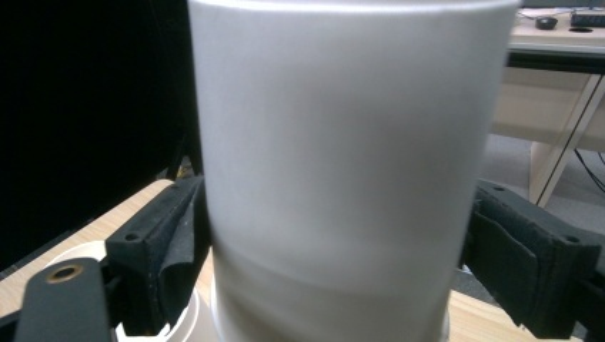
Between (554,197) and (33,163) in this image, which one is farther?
(554,197)

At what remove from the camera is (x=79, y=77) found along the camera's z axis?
3.401 ft

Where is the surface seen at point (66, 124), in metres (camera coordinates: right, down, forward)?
(-0.799, -0.157, 1.043)

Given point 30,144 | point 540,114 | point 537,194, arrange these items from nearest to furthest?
point 30,144, point 540,114, point 537,194

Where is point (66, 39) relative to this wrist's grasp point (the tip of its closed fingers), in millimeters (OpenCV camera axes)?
(-748, -421, 853)

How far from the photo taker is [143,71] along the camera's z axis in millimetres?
1254

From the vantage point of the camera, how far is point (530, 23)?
4.150ft

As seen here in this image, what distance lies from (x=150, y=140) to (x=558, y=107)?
1710mm

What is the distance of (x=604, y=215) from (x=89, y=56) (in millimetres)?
2186

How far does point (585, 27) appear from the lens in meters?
1.178

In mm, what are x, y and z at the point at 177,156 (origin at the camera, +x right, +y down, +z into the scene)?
(-651, -78, 1624)

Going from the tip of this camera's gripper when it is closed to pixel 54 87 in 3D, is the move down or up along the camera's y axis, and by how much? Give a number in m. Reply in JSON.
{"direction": "up", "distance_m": 0.272}

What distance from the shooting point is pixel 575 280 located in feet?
0.208

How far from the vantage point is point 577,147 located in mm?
1263

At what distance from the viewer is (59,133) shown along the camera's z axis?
3.372 ft

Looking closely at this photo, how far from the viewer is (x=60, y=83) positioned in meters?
0.988

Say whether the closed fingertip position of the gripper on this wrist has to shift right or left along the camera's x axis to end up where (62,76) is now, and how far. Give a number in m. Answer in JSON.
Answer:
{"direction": "left", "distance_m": 0.779}

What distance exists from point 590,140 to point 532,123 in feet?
0.680

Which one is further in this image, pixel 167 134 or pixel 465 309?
pixel 167 134

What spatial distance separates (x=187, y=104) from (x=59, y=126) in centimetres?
55.5

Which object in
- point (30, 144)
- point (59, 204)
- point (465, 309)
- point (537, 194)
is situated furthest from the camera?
point (537, 194)

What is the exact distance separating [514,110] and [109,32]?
1.584 m

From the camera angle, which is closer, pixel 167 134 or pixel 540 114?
pixel 540 114

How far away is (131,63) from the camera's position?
1.192 m

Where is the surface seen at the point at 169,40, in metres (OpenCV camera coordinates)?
(-0.558, -0.549, 1.297)

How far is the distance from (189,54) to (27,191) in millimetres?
792

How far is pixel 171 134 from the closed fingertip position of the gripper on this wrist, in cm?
155.3
